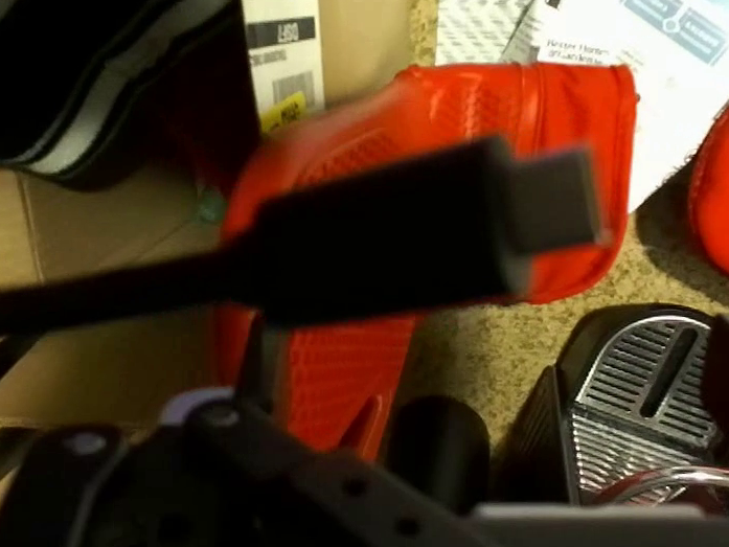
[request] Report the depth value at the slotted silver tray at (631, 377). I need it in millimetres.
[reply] 485 mm
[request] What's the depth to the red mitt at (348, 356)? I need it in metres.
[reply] 0.279 m
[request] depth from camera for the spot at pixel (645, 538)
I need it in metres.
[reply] 0.093 m
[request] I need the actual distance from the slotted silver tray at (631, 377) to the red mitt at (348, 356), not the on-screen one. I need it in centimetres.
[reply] 27.1 cm
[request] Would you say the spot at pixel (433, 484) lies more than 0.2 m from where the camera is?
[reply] Yes
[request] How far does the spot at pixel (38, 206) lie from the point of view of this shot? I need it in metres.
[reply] 0.355 m
